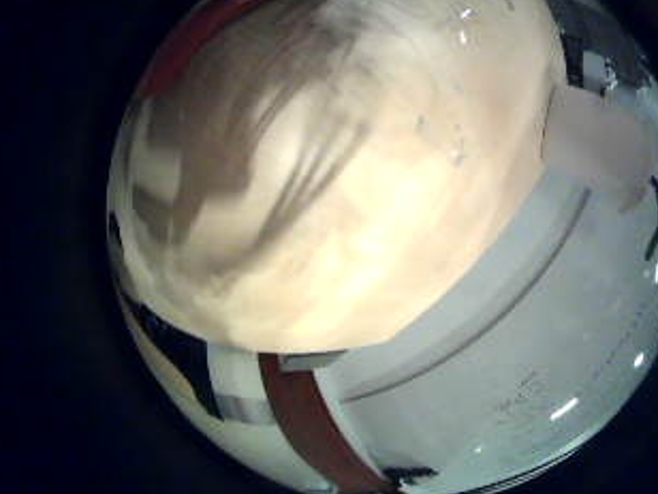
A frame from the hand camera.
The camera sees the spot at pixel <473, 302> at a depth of 19.9 in.
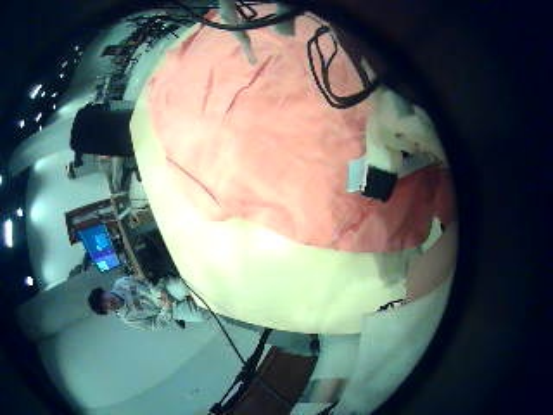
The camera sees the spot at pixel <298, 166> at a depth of 4.1 in.
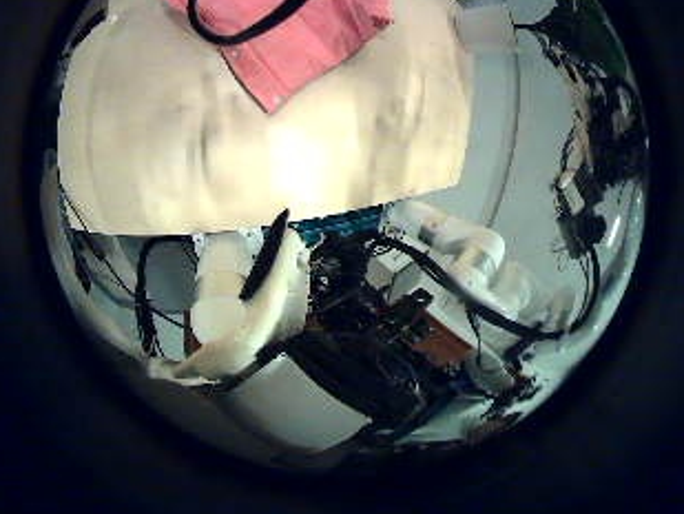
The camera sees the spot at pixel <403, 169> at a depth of 14.0 in.
